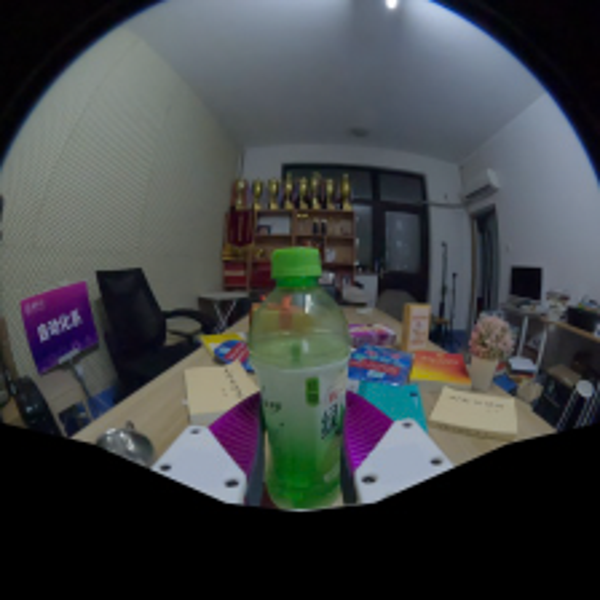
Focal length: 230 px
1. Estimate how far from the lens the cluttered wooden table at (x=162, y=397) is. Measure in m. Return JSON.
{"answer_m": 0.352}
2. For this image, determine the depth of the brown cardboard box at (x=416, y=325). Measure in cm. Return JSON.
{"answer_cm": 68.0}
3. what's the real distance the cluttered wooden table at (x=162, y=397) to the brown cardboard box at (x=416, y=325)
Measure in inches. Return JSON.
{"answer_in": 28.2}
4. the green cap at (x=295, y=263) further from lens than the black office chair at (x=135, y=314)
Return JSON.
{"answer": false}
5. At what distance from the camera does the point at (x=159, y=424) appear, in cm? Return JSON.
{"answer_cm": 27.0}
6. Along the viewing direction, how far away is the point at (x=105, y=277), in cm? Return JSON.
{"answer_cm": 98.2}
